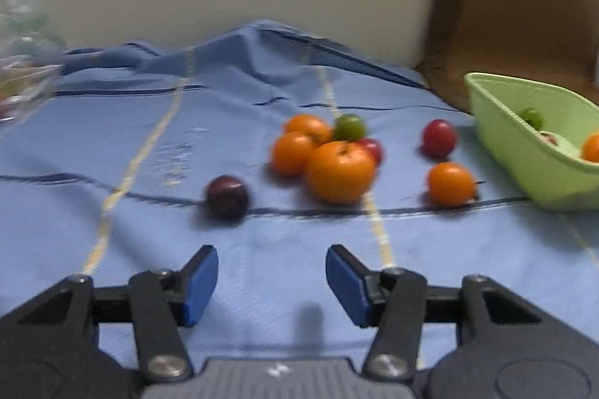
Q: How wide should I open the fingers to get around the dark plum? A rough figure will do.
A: 3cm.
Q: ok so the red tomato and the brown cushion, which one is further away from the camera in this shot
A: The brown cushion.
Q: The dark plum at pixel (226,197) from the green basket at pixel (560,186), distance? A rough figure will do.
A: 22cm.
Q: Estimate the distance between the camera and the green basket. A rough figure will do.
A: 21cm.
